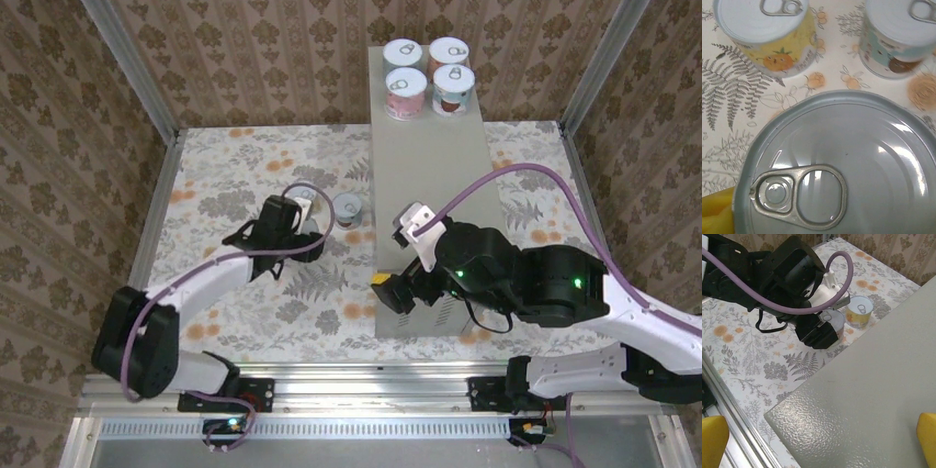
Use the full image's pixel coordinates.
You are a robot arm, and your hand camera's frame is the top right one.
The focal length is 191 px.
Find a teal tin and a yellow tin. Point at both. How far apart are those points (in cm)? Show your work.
Teal tin: at (900, 39), depth ~ 14.4 cm
Yellow tin: at (770, 36), depth ~ 14.4 cm
Offset across the image ~ 9.9 cm
Depth offset = 14.4 - 14.4 = 0.0 cm
Straight-line distance = sqrt(offset across the image**2 + depth offset**2) = sqrt(9.9**2 + 0.0**2) = 9.9 cm
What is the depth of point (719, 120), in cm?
18.9
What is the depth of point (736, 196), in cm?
6.2
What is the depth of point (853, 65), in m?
0.204
